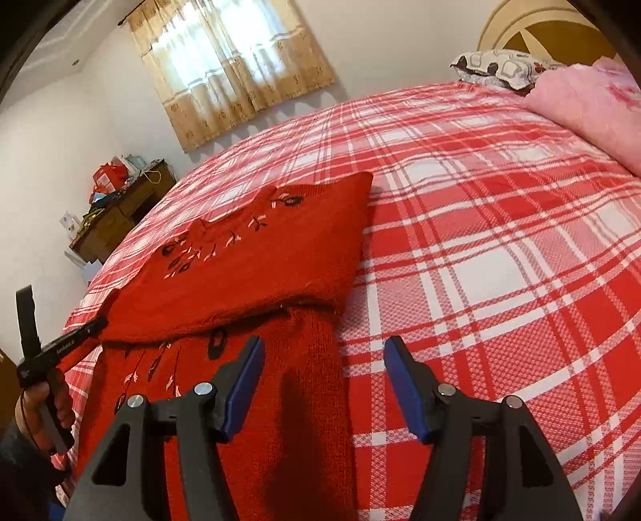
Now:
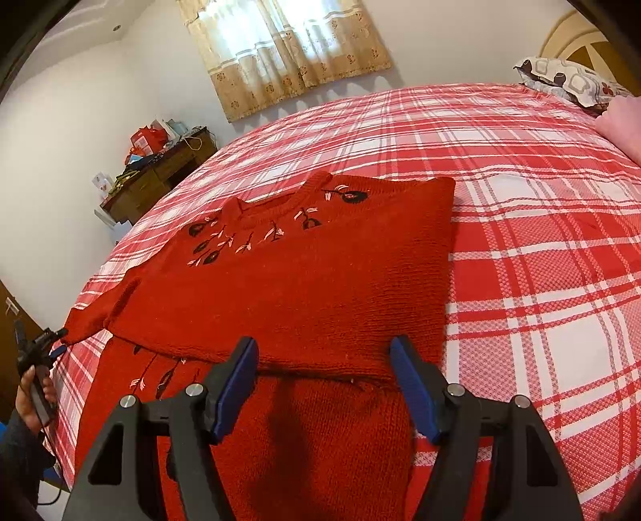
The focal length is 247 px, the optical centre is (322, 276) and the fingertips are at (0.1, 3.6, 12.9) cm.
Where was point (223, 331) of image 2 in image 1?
[198, 312]
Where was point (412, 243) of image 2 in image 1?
[336, 225]
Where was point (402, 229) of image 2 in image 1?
[328, 218]
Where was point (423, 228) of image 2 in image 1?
[344, 214]
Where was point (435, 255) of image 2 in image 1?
[353, 231]
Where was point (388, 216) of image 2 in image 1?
[318, 210]
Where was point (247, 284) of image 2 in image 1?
[215, 277]
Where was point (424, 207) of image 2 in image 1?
[345, 199]
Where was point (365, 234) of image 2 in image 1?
[301, 226]
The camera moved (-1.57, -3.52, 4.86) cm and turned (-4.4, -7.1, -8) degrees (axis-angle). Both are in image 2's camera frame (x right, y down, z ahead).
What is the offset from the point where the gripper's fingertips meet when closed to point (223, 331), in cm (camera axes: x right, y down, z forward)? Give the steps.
In image 1: (198, 312)
Lens distortion: large, but it mostly cancels out here
Without the rotation = (198, 312) rotated by (4.4, 7.1, 8) degrees = (233, 277)
Parallax in y = 277 - 331 = -54 px
Pixels from centre = 277 - 276 = 1 px
Depth = (focal length * move down - pixels from centre * move ahead) / parallax = (247 * (-3.52) - 1 * 4.86) / (-54) = (-869.44 - 4.86) / (-54) = -874.3 / (-54) = 16.2 cm
Right of the camera ~ -7.1 cm
Down from the camera ~ 3.9 cm
Offset = (right, down, depth) - fingertips = (-7.1, 3.9, 16.2) - (0.1, 3.6, 12.9) = (-7.2, 0.3, 3.3) cm
If I closed now, would that point be between the fingertips? no
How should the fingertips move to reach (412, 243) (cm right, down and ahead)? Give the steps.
In image 1: (336, 225)
Lens distortion: too large to triangulate
Estimated depth ~ 14.5 cm
Right of the camera ~ 5.6 cm
Down from the camera ~ -2.1 cm
Offset = (right, down, depth) - fingertips = (5.6, -2.1, 14.5) - (0.1, 3.6, 12.9) = (5.5, -5.7, 1.6) cm
If I closed now, would that point be between the fingertips? no
